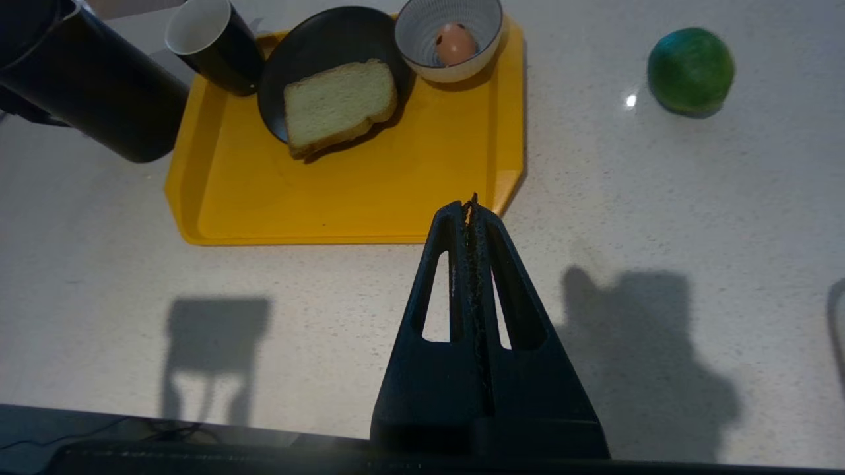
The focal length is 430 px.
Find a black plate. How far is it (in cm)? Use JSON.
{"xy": [311, 39], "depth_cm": 54.6}
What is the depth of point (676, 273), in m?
0.377
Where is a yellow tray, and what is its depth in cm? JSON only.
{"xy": [343, 198], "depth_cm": 48.4}
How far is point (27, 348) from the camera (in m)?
0.533
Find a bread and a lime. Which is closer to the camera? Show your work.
Bread: at (340, 104), depth ~ 48.4 cm
Lime: at (690, 68), depth ~ 37.5 cm
Depths: 37.5 < 48.4
Closer to the camera: lime
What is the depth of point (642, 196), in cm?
40.5
